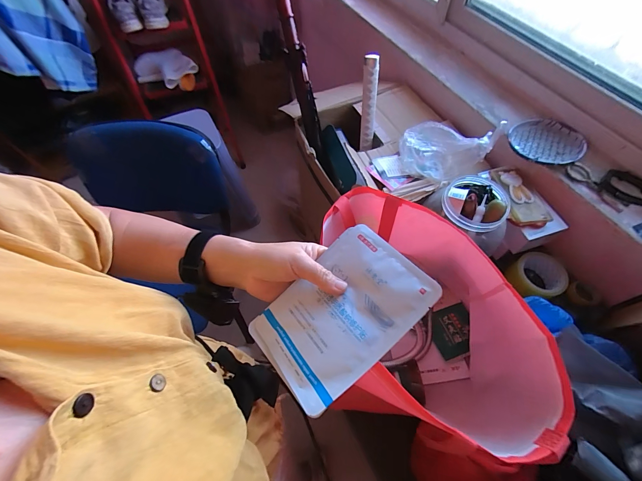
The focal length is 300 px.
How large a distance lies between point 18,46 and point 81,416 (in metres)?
1.56

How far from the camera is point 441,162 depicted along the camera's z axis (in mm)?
689

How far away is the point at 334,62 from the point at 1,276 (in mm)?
1265

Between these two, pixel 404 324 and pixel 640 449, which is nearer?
pixel 404 324

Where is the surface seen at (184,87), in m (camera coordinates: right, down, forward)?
(-0.668, -0.752, 1.460)

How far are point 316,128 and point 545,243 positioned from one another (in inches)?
24.63

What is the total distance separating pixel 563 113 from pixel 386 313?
0.72 metres

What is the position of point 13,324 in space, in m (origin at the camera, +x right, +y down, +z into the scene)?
(-0.176, 0.048, 0.170)

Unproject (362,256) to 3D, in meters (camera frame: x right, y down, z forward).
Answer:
(0.045, 0.017, 0.320)

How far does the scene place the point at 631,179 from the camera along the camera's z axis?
598 millimetres

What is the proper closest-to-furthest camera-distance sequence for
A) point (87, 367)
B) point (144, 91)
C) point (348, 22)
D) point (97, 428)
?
point (97, 428) → point (87, 367) → point (348, 22) → point (144, 91)

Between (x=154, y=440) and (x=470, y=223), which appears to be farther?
(x=470, y=223)

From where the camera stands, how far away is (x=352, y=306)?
30.4cm

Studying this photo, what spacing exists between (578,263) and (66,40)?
1.90m

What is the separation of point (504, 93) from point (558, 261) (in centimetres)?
43.1

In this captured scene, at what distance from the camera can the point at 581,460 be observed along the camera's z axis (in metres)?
0.40

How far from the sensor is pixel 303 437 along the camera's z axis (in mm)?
999

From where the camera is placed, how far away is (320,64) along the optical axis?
4.141 ft

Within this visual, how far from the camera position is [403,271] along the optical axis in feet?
0.98

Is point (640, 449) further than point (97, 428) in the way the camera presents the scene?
Yes

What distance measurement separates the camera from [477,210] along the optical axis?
1.908ft

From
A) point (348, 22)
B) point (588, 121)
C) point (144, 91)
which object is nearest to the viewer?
point (588, 121)

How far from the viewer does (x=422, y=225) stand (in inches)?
19.40
